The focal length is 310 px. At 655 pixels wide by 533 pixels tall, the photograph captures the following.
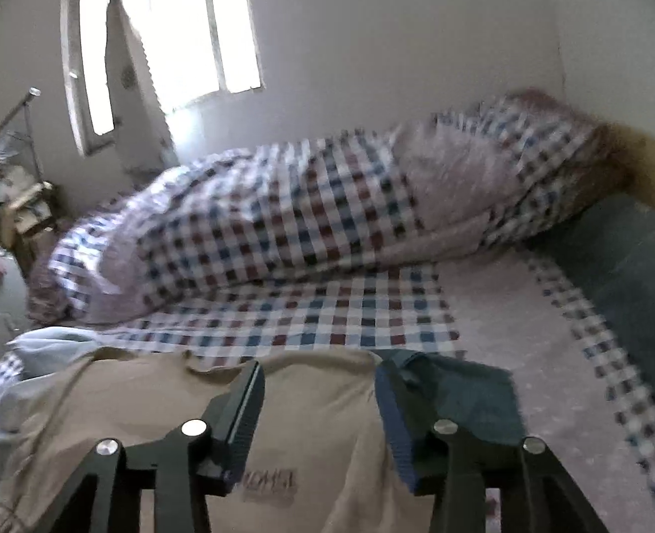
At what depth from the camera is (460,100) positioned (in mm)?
886

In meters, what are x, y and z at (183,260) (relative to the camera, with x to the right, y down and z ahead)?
(-0.325, -0.018, 0.646)

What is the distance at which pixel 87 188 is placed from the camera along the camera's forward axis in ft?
3.680

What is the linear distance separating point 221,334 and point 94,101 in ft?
4.458

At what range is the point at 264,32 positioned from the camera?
0.829 metres

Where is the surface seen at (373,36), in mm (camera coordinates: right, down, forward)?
(156, -777, 816)

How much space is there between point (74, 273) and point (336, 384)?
81.8cm

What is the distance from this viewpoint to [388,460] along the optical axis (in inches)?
9.98

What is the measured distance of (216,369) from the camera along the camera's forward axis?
0.441 m

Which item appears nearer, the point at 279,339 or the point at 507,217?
the point at 279,339

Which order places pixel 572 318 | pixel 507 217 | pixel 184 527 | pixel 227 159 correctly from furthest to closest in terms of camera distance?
1. pixel 227 159
2. pixel 507 217
3. pixel 572 318
4. pixel 184 527

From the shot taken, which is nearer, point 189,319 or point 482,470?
point 482,470

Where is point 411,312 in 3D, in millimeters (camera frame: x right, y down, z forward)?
(152, 82, 541)

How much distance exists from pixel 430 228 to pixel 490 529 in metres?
0.540

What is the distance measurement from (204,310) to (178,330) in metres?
0.072

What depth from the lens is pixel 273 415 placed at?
0.338 meters

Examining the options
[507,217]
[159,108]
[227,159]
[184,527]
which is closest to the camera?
[184,527]

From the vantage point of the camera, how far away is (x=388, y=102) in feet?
3.031

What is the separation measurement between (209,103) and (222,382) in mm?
989

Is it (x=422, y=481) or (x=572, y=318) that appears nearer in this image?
(x=422, y=481)

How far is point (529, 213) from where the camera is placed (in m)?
0.572

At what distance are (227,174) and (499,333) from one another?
717 mm

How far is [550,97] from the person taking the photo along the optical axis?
2.284ft
